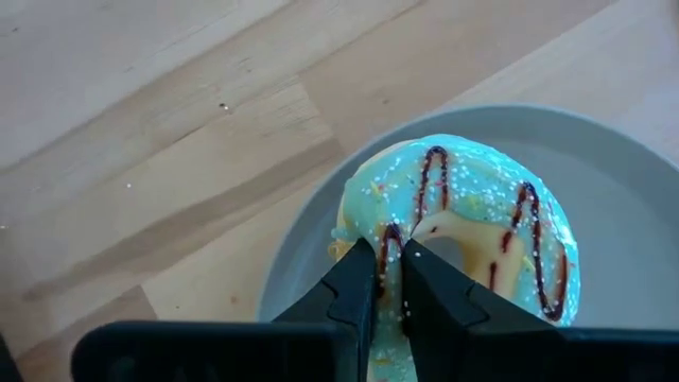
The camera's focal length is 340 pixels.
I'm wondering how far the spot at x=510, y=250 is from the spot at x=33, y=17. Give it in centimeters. 24.9 cm
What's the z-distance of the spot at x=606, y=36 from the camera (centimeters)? 19.4 cm
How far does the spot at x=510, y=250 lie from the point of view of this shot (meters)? 0.114 m
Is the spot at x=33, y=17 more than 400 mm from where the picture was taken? No
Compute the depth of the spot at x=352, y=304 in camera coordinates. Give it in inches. 2.6 in
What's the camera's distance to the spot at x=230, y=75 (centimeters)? 17.8 cm
